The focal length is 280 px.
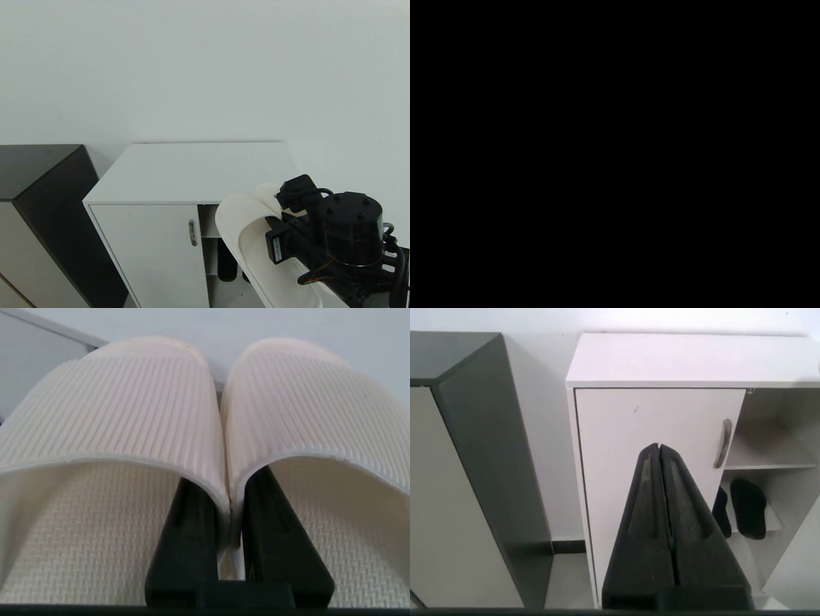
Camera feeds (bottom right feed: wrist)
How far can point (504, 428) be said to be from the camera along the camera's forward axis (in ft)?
2.179

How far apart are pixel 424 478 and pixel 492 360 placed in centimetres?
27.0

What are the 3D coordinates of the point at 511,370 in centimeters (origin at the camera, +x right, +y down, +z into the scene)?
(-25.4, -22.4, 71.1)

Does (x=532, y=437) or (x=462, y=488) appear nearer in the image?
(x=462, y=488)

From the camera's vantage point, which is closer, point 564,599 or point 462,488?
point 462,488

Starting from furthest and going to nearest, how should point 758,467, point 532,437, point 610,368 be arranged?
point 532,437 → point 758,467 → point 610,368

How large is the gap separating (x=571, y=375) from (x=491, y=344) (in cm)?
28.1

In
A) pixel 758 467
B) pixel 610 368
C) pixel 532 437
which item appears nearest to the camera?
pixel 610 368

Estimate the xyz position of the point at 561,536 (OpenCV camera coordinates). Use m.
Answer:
(-0.205, 0.292, 1.104)

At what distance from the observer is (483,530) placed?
0.610 m

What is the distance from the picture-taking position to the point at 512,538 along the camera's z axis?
700 millimetres

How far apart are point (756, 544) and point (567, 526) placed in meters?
0.668

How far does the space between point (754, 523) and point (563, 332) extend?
67.7cm

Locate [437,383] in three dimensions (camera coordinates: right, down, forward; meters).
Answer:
(-0.258, -0.114, 0.427)

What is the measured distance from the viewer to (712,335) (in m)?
0.655

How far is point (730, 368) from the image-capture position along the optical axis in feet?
1.532

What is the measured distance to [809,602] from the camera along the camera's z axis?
2.278 ft

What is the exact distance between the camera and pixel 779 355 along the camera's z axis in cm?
53.1

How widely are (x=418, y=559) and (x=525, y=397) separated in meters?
0.455

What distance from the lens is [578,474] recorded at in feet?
1.683

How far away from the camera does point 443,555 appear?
2.150 feet

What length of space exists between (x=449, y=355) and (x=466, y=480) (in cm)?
22.1

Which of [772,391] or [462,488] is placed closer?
[462,488]
